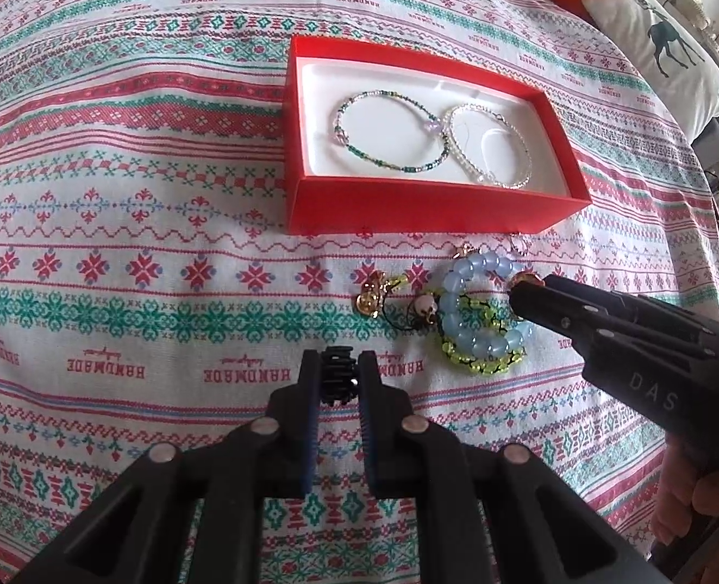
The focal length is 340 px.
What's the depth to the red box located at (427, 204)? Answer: 6.0 inches
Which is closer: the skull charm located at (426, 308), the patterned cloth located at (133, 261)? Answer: the patterned cloth
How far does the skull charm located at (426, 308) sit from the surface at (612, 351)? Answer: 4.0 inches
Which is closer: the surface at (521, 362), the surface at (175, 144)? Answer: the surface at (175, 144)
